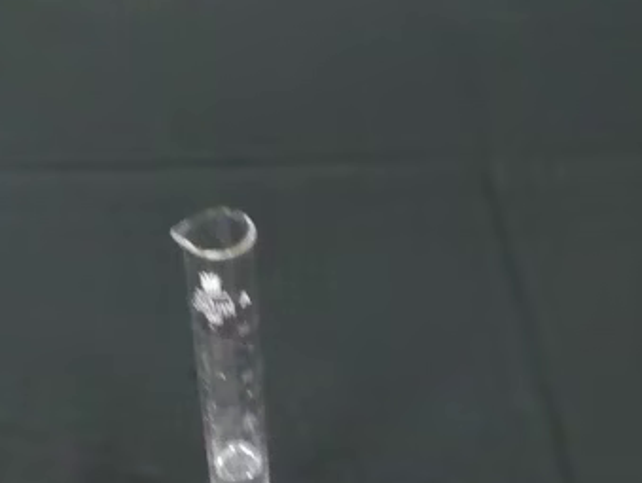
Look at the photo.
- the camera and the cylinder less than 80 centimeters apart? Write 1 for yes and 0 for no.
- 1
